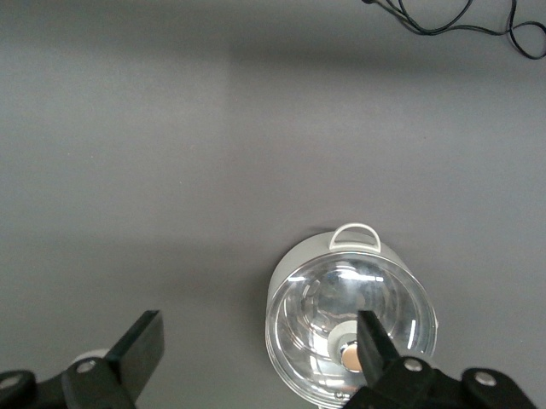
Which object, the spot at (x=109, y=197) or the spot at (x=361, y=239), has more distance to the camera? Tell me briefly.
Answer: The spot at (x=109, y=197) is more distant.
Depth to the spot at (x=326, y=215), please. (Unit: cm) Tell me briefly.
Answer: 57.5 cm, roughly.
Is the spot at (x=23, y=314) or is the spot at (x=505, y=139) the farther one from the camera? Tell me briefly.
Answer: My answer is the spot at (x=23, y=314).
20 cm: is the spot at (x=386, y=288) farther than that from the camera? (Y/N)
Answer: Y
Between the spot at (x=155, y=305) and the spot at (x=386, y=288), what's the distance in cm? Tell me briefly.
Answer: approx 41.5 cm
